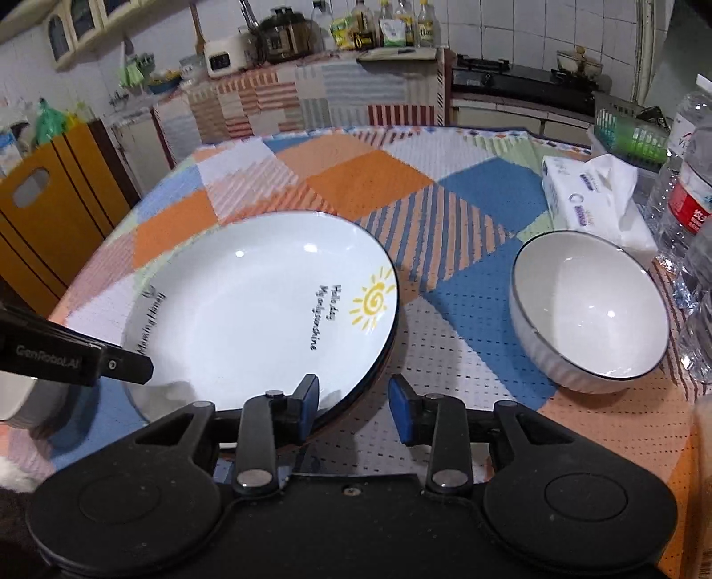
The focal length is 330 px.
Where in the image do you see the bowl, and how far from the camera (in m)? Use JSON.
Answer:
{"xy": [587, 307], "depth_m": 0.201}

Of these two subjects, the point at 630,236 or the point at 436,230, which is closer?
the point at 630,236

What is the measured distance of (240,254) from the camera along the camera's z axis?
274 millimetres

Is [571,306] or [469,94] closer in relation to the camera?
[571,306]

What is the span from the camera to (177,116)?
123.8cm

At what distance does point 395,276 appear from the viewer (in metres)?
0.194

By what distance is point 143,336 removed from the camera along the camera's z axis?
0.714 feet

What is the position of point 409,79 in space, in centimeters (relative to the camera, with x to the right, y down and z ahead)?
(20.7, -80.9, 96.3)

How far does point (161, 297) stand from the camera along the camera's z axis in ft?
0.797

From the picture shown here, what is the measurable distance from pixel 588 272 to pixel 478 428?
190 millimetres

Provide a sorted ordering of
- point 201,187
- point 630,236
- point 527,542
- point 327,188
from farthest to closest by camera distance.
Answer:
point 201,187
point 327,188
point 630,236
point 527,542

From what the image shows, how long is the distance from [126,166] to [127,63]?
0.707 m

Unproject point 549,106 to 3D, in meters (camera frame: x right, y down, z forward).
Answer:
(0.745, -0.757, 0.911)

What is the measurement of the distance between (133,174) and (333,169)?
1.844m

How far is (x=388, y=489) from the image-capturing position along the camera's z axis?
56 millimetres

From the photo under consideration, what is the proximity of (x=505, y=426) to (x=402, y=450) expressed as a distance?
12.4cm

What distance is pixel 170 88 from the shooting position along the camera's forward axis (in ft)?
4.353

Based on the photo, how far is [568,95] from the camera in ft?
2.782
